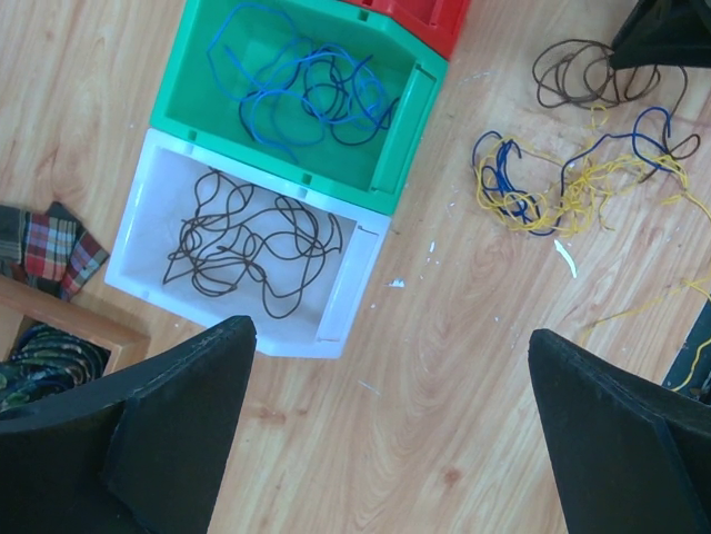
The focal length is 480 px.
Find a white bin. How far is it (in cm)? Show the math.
Location: (306, 334)
Opposite edges: (126, 210), (360, 298)
Size in the image = √((360 − 126)² + (298 − 210)²) = 250 px
Actual size ≈ 18.3 cm
Distance = focal length × actual size / size in the image = 480 × 18.3 / 250 = 35.1 cm
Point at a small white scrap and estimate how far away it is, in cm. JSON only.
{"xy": [558, 245], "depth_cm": 38.1}
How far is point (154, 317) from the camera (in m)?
0.44
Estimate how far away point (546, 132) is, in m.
0.37
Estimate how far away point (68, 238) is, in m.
0.43
